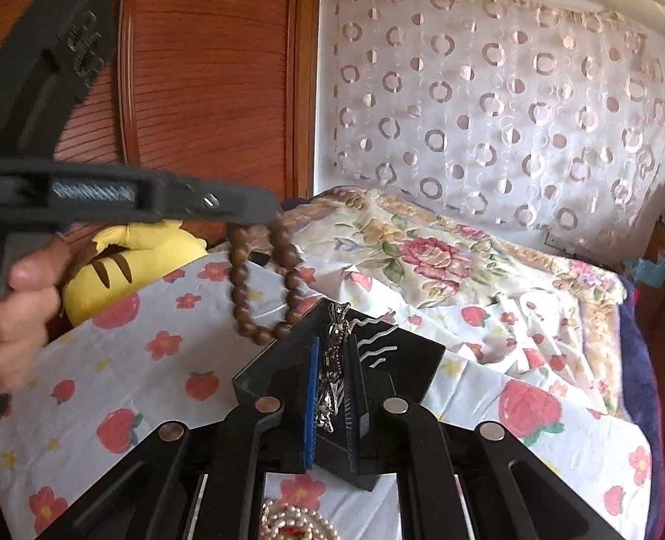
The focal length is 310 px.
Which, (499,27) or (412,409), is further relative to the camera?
(499,27)

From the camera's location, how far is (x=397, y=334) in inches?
10.47

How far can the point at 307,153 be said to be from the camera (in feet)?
7.056

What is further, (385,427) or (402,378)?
(402,378)

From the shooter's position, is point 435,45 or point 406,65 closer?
point 435,45

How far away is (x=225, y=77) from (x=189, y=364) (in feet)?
3.085

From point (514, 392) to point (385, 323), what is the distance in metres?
0.160

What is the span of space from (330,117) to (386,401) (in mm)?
2290

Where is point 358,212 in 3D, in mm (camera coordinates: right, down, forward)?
(104, -228, 1220)

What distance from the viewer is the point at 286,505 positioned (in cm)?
17.8

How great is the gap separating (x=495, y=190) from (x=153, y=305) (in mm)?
1909

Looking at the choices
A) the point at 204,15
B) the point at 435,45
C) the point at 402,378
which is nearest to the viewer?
the point at 402,378

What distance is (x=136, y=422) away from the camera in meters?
0.221

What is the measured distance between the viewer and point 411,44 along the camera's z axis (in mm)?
1523

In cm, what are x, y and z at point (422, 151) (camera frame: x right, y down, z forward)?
(57.8, -76.2, 185.2)

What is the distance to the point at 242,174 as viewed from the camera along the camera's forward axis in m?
1.085

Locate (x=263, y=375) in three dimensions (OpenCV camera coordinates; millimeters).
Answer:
(-57, 87, 243)

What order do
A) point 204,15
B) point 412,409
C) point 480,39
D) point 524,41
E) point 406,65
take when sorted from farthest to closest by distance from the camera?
point 406,65 > point 480,39 > point 524,41 > point 204,15 > point 412,409

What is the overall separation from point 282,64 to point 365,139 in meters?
1.090

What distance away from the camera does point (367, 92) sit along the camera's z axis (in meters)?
1.841

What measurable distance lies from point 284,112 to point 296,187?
14.02 inches

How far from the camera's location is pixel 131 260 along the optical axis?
0.609 m

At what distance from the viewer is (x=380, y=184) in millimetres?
2119
